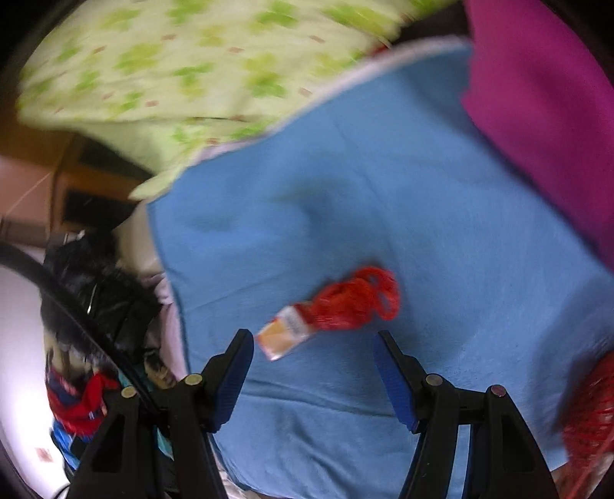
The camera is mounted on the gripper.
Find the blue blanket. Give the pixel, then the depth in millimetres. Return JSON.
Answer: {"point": [383, 184], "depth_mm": 293}
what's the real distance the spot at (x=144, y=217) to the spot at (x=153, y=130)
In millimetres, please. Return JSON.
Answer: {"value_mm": 295}
